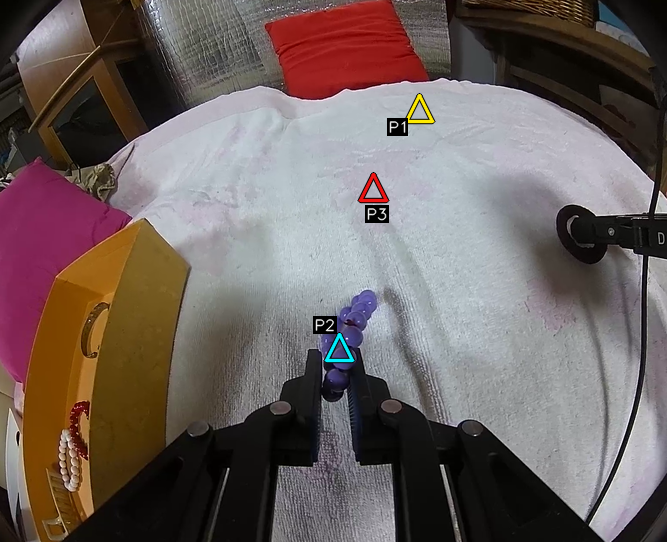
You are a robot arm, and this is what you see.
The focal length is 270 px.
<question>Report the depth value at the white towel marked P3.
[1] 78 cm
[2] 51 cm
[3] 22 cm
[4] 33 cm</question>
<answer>3</answer>
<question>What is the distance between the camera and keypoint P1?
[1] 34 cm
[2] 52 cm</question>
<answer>1</answer>
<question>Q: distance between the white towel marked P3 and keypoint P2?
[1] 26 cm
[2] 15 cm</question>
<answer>2</answer>
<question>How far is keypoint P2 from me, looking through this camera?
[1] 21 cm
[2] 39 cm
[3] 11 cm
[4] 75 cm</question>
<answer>3</answer>
